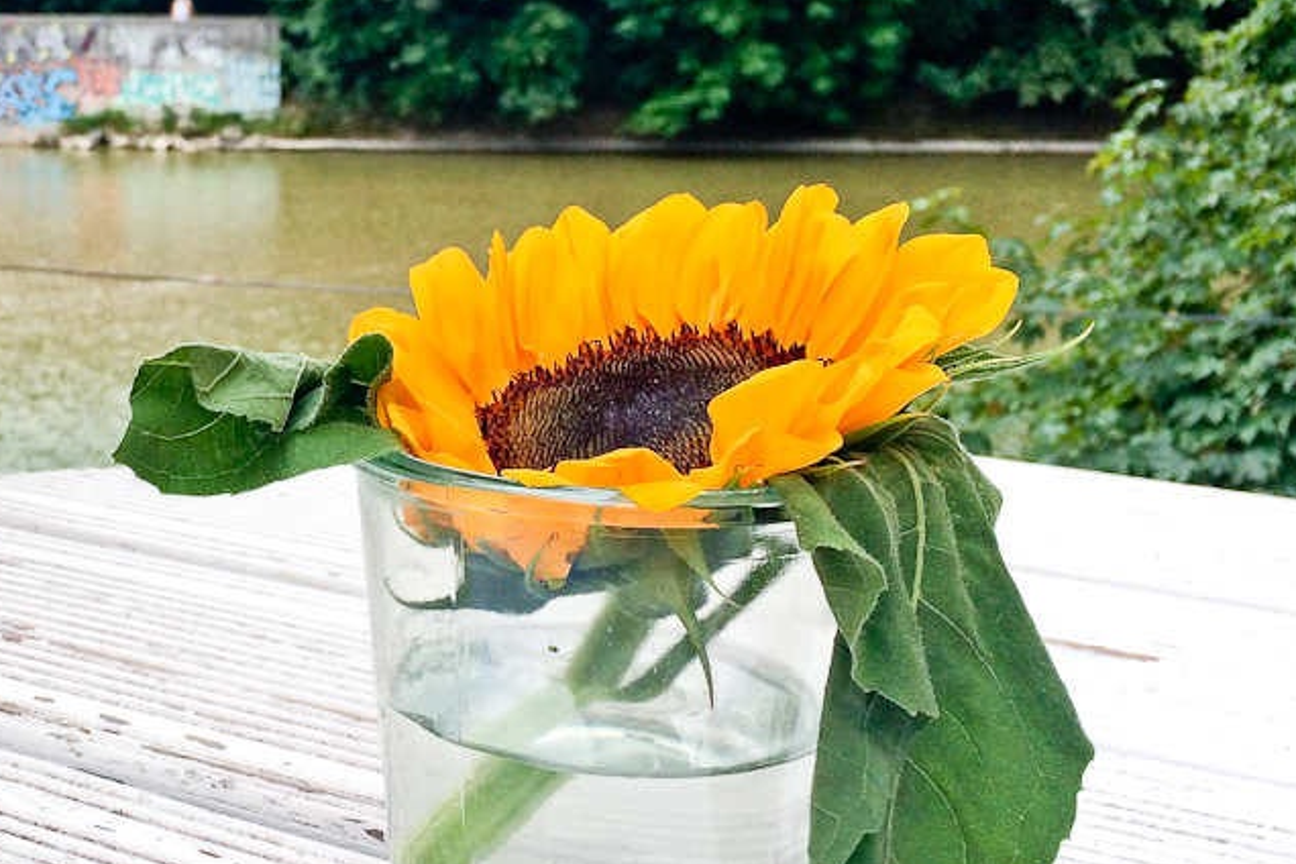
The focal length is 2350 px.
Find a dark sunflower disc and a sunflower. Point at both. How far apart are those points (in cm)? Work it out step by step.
Dark sunflower disc: at (624, 396), depth ≈ 47.9 cm
Sunflower: at (675, 345), depth ≈ 49.0 cm
Gap in the image plane ≈ 1.6 cm
Depth gap = 49.0 − 47.9 = 1.1 cm
Total distance = √(gap in the image plane² + depth gap²) = √(1.6² + 1.1²) = 1.9 cm
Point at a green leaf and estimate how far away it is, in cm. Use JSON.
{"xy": [940, 765], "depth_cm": 44.1}
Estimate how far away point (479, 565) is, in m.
0.472
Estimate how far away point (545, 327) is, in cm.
50.2
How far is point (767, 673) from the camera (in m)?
0.469
